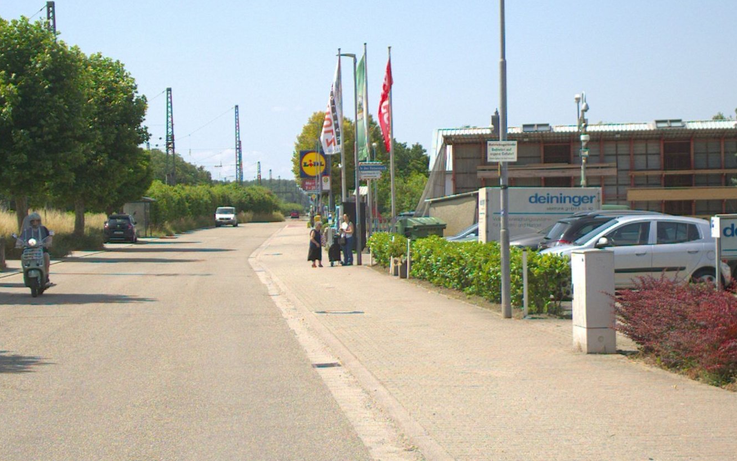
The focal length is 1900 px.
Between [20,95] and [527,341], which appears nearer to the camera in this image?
[527,341]

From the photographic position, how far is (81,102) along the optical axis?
232ft

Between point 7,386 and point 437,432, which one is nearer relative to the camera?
point 437,432

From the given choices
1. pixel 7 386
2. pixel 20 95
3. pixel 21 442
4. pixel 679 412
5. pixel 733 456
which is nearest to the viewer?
pixel 733 456

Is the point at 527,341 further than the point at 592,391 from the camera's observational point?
Yes

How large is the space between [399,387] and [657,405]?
99.3 inches

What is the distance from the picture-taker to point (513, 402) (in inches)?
603

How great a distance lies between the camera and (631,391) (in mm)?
16241

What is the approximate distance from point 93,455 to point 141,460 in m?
0.52

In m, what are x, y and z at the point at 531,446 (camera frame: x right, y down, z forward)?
(1.05, 1.39, 12.34)

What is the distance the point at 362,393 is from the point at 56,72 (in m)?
55.7

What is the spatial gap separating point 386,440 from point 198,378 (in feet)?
17.2

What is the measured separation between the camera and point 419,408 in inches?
581

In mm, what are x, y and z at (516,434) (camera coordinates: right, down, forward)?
(1008, 1380, 13055)

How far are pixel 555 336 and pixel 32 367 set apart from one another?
7.33m

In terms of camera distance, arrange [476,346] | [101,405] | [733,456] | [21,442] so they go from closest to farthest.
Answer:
[733,456]
[21,442]
[101,405]
[476,346]

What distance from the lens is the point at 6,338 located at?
23.8 m

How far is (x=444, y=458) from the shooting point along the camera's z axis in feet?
38.9

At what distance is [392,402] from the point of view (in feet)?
51.3

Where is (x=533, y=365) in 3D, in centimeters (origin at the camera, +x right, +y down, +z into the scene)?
(165, 135, 1911)

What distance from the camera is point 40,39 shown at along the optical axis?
7147 centimetres

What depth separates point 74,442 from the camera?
12.9 m

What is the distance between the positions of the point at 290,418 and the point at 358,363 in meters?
5.40
